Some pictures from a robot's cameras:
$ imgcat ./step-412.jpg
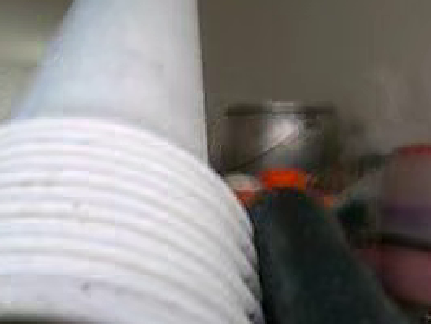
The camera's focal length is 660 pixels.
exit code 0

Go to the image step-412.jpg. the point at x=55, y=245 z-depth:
6 cm
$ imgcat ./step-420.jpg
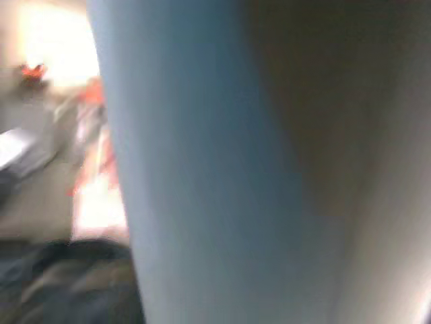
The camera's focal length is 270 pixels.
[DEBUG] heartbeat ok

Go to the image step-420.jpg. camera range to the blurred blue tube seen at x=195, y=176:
6 cm
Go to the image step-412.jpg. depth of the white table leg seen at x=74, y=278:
6 cm
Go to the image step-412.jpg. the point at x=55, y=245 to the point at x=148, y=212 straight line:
1 cm
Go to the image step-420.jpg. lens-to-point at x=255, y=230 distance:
6 cm
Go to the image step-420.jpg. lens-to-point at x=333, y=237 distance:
6 cm
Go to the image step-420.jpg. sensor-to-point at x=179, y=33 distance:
5 cm
